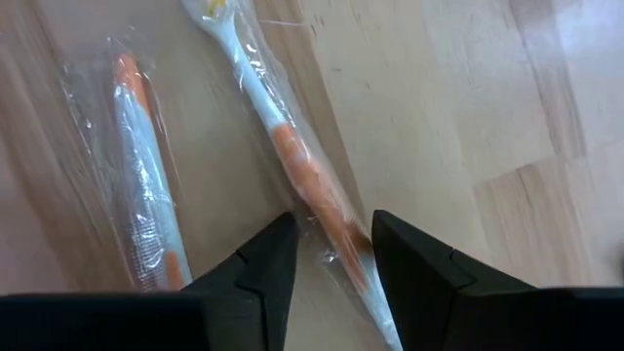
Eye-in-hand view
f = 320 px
Tell me the distance from the viewpoint to the toothbrush seen at (280, 125). Give it in mm. A rough figure will do. Reply in plain English.
Answer: 101 mm.
With a tolerance of 20 mm, is the gripper pointed at the toothbrush seen at (280, 125)? Reply YES or NO.
Answer: NO
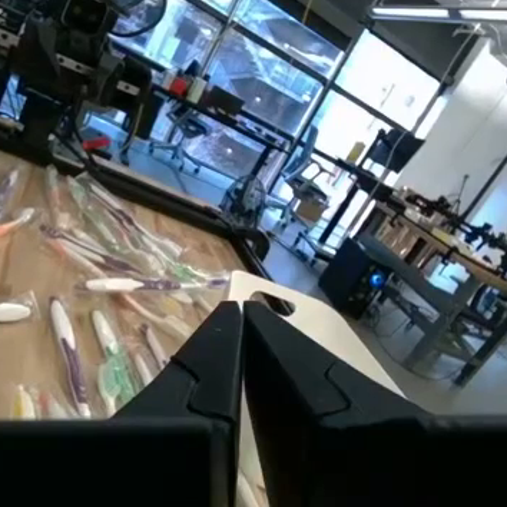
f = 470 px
Tell me the distance from the viewpoint to the white-and-orange toothbrush seen at (0, 229). Give it in mm. A rough figure will do. Reply in plain English.
Answer: 455 mm.
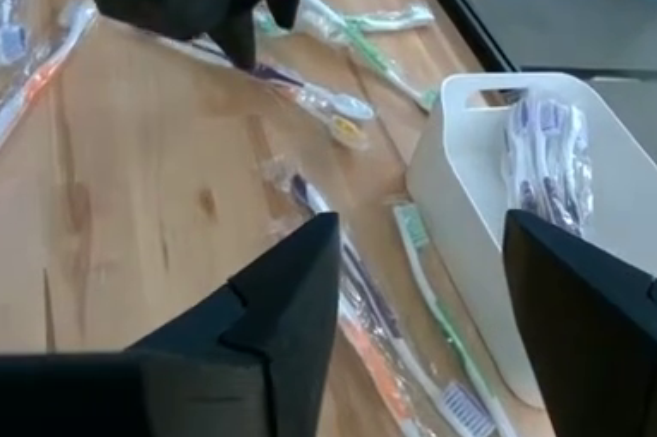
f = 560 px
Tell me the distance from the viewpoint to the toothbrush seen at (409, 220). Give it in mm. A rough figure will do. Reply in plain English.
Answer: 356 mm.
